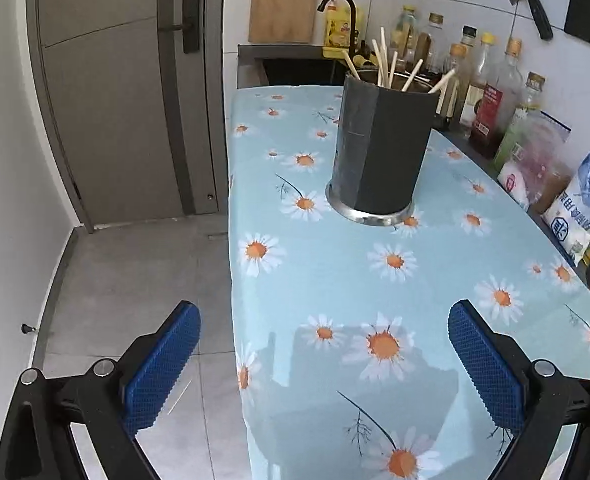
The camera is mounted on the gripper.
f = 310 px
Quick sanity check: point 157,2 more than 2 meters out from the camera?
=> nope
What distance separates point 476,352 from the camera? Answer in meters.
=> 0.083 meters
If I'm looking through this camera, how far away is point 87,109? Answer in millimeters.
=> 1075 millimeters
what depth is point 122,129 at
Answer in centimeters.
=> 119.8 centimeters
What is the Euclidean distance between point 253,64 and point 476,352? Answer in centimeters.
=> 109.5 centimeters
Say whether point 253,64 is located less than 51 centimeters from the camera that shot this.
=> nope
